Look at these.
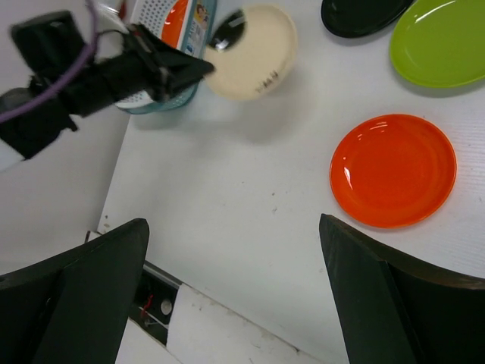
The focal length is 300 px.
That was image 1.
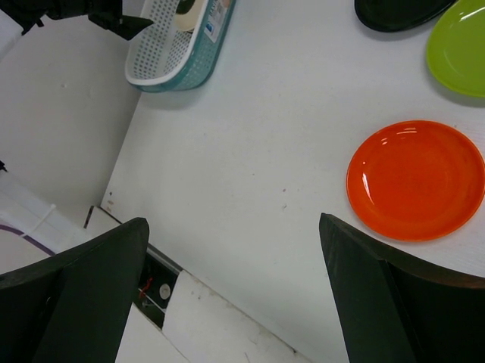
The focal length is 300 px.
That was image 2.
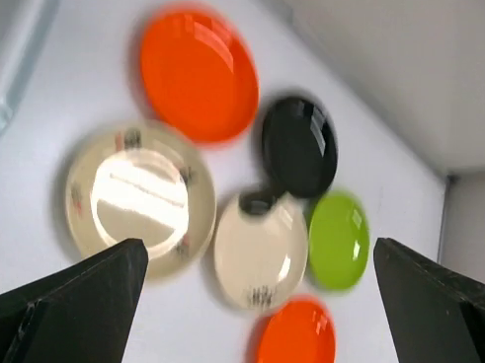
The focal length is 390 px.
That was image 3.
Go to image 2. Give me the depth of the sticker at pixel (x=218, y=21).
Its depth is about 60.0 cm.

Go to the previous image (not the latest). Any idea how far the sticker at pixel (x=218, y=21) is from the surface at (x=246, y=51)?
approx 8.7 cm

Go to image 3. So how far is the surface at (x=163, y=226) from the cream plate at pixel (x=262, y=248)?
~13.8 cm

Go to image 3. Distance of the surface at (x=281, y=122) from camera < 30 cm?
no

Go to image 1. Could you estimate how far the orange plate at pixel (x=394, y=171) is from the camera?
37.9 cm from the camera.

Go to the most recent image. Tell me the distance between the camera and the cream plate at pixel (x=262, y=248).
The depth is 47.8 cm.

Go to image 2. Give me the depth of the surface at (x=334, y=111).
About 44.7 cm from the camera.

